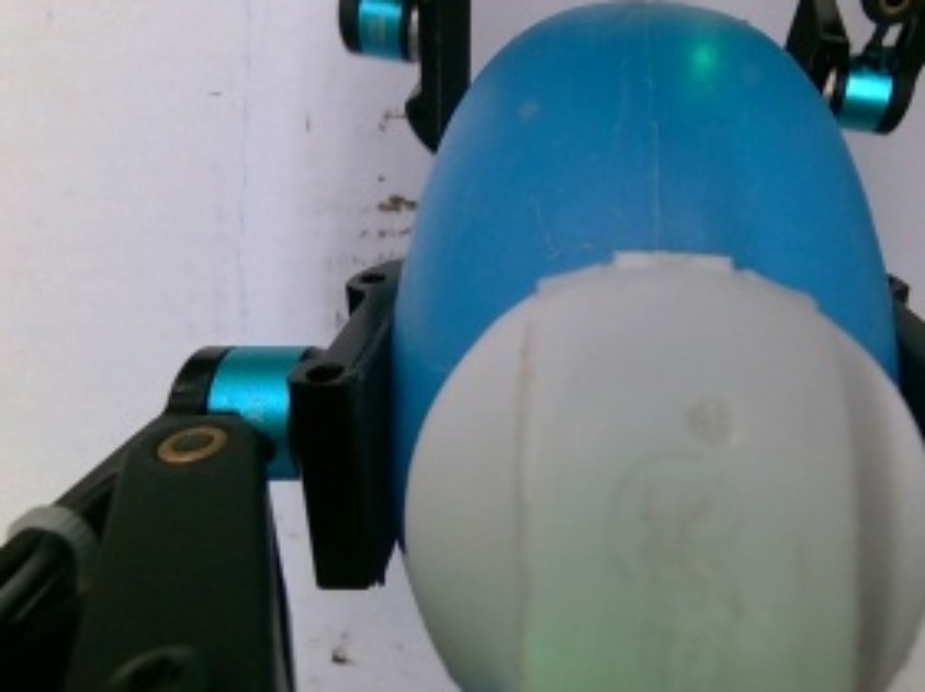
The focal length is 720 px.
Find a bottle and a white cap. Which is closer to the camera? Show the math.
Bottle: pixel (650, 163), depth ≈ 7.7 cm
White cap: pixel (663, 479), depth ≈ 5.5 cm
Comparison: 5.5 < 7.7
Answer: white cap
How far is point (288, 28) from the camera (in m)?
0.276
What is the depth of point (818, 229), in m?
0.080
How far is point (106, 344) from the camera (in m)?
0.286
